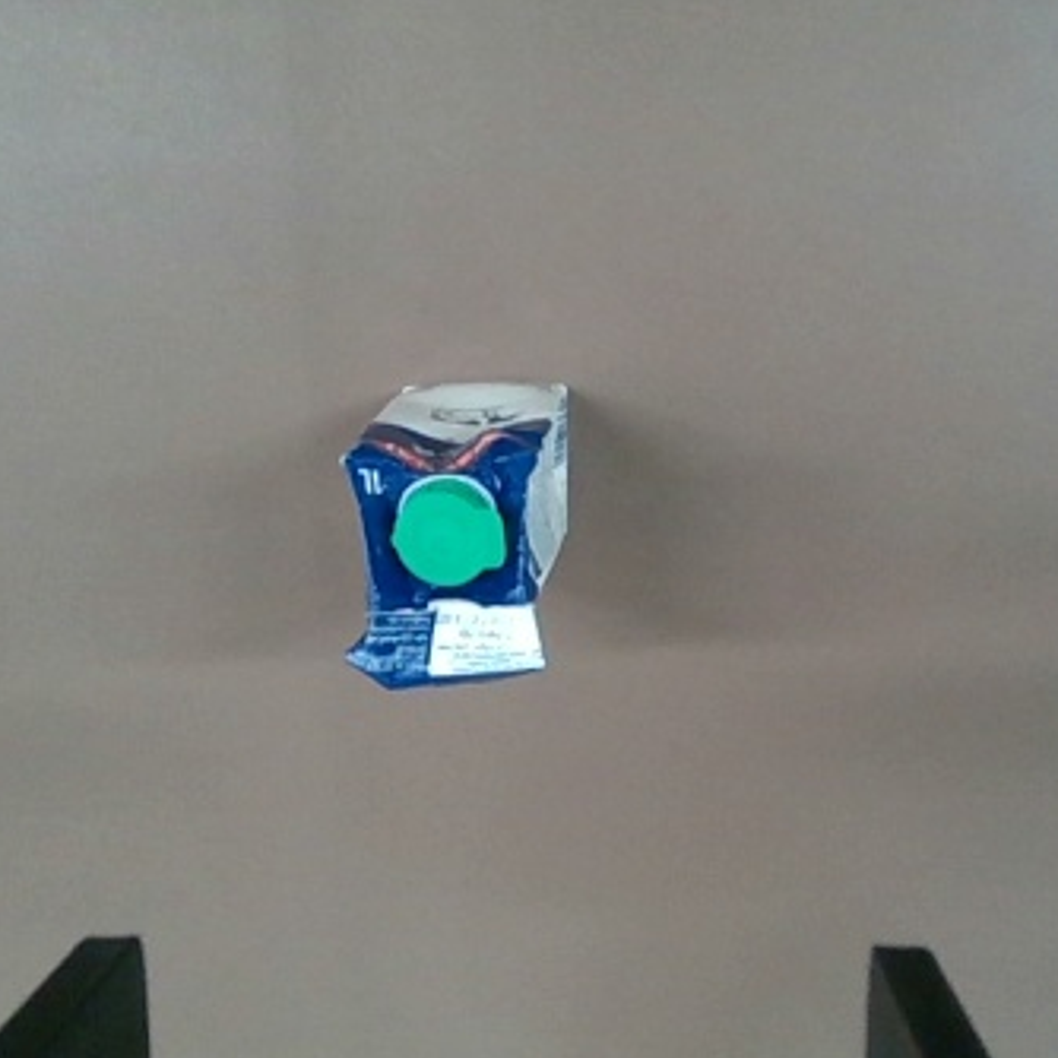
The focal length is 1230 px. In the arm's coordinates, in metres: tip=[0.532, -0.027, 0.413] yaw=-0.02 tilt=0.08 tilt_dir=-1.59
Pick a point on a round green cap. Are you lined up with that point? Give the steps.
Round green cap: at (448, 517)
Where the gripper would land: (563, 524)
Offset right in the picture ≈ -0.032 m
Offset up in the picture ≈ 0.023 m
Picture right, in the arm's axes = (cos(yaw), sin(yaw)) = (cos(-0.02), sin(-0.02)) = (1.000, -0.020)
Picture up, in the arm's axes = (-sin(yaw), cos(yaw)) = (0.020, 1.000)
Move = offset right * picture right + offset up * picture up = -0.032 * (1.000, -0.020) + 0.023 * (0.020, 1.000) = (-0.032, 0.024) m
Goal = tip + move = (0.532, -0.027) + (-0.032, 0.024) = (0.500, -0.003) m
Distance to move = sqrt((-0.032)^2 + 0.024^2) = 0.040 m
Lined up (within 0.02 m)? 0.040 >= 0.02, so no
